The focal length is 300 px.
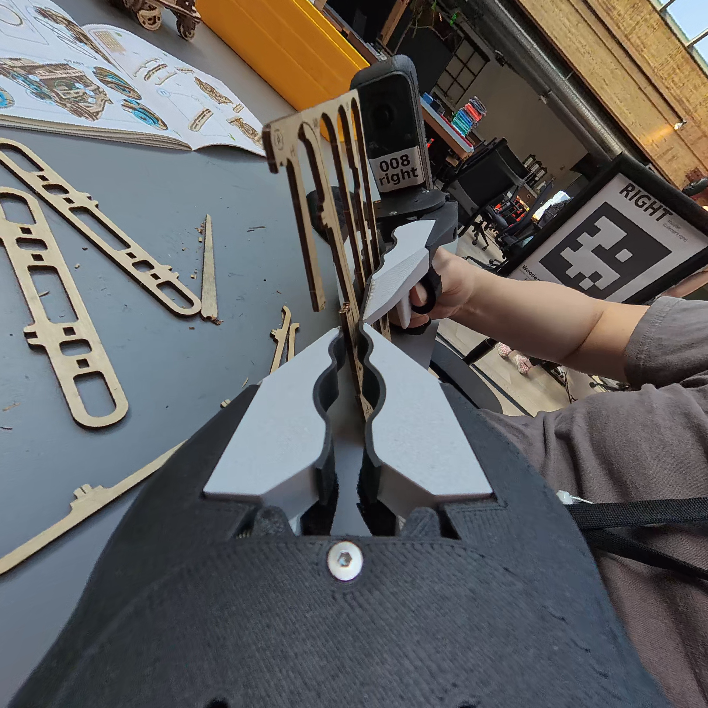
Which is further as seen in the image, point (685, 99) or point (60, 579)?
point (685, 99)

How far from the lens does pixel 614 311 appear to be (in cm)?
35.7

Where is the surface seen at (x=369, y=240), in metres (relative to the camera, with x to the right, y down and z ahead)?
(0.008, -0.062, 0.162)

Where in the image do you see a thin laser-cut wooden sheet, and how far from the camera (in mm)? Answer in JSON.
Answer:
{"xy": [302, 229], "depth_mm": 95}

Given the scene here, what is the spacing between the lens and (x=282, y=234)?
264 mm

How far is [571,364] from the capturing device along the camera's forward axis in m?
0.391

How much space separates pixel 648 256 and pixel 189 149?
0.769 m

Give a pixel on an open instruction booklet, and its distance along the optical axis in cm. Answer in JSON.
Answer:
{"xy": [115, 96], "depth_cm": 21.7}

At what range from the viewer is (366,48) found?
1.303m

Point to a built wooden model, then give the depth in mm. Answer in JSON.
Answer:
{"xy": [156, 17], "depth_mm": 323}

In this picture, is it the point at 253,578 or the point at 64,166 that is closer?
the point at 253,578

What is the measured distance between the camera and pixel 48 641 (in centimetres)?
8.2

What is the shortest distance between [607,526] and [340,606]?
0.760 feet

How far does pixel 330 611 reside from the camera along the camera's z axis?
1.75 inches

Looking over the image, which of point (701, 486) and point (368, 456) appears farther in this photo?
point (701, 486)

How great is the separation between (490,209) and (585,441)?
4.880 meters

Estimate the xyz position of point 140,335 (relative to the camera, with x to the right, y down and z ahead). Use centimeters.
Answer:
(-10.3, -0.9, 14.3)

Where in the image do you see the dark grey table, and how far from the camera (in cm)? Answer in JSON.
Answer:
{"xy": [160, 383], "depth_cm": 13.7}

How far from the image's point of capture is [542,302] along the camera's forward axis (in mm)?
343

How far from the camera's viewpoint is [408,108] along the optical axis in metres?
0.200

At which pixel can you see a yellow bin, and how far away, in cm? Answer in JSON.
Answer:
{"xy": [279, 49], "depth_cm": 43.9}

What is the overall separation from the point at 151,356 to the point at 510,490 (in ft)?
0.502
